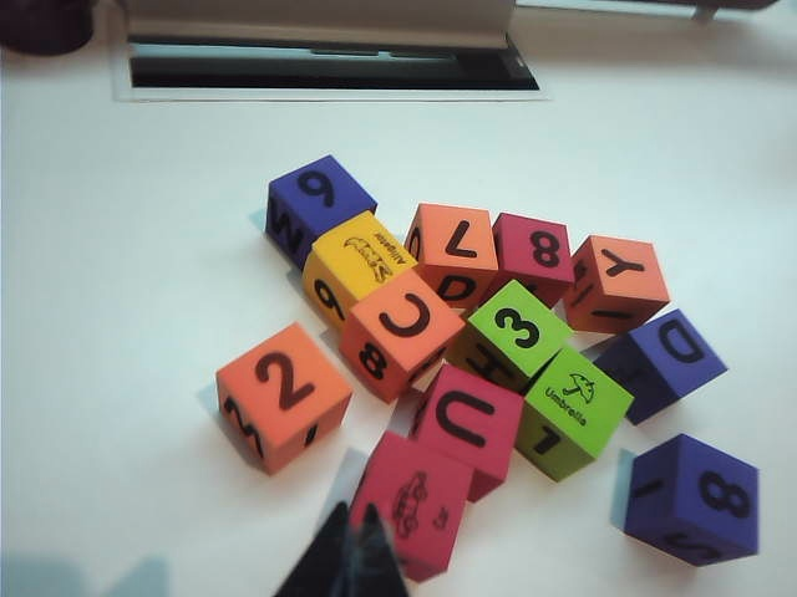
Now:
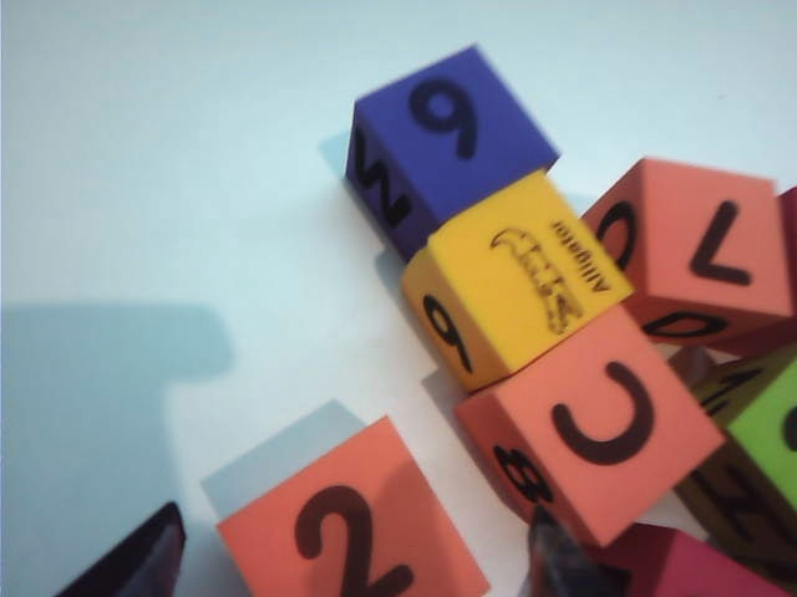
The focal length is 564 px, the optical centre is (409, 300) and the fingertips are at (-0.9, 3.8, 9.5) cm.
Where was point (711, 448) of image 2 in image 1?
[459, 327]
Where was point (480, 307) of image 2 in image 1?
[340, 272]
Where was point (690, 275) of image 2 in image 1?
[445, 254]
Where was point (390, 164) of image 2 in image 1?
[290, 213]
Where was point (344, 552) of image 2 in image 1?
[280, 379]
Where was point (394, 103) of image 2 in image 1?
[290, 182]
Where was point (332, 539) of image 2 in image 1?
[274, 373]
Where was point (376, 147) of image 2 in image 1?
[282, 205]
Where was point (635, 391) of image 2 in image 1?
[420, 305]
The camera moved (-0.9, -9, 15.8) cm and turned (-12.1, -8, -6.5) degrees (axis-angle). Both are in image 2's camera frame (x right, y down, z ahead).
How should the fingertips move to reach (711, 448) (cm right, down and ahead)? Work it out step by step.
Same point in image 1: (459, 327)
Lens distortion: small
Without the rotation = (459, 327) rotated by (12.1, 8, 6.5) degrees = (544, 217)
Disparity in y = 217 - 448 = -231 px
Pixels from centre = 217 - 300 = -83 px
Depth = (focal length * move down - pixels from centre * move ahead) / disparity = (564 * (-9) - (-83) * 15.8) / (-231) = (-5076 - (-1311.4)) / (-231) = -3764.6 / (-231) = 16.3 cm
Right of the camera = (x - centre x) * depth / focal length = (711 - 409) * 16.3 / 564 = 8.7 cm
Down from the camera = (y - centre y) * depth / focal length = (448 - 300) * 16.3 / 564 = 4.3 cm
Offset = (right, down, depth) - fingertips = (8.7, 4.3, 16.3) - (-0.9, 3.8, 9.5) = (9.6, 0.5, 6.8) cm
Would the fingertips close on that exact spot? no
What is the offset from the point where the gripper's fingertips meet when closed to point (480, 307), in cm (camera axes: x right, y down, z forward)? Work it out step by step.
Same point in image 1: (340, 272)
Lens distortion: small
Without the rotation = (340, 272) rotated by (12.1, 8, 6.5) degrees = (429, 147)
Disparity in y = 147 - 307 = -160 px
Pixels from centre = 147 - 300 = -153 px
Depth = (focal length * move down - pixels from centre * move ahead) / disparity = (564 * (-9) - (-153) * 15.8) / (-160) = (-5076 - (-2417.4)) / (-160) = -2658.6 / (-160) = 16.6 cm
Right of the camera = (x - centre x) * depth / focal length = (480 - 409) * 16.6 / 564 = 2.1 cm
Down from the camera = (y - centre y) * depth / focal length = (307 - 300) * 16.6 / 564 = 0.2 cm
Offset = (right, down, depth) - fingertips = (2.1, 0.2, 16.6) - (-0.9, 3.8, 9.5) = (3.0, -3.6, 7.1) cm
Would the fingertips close on that exact spot? no
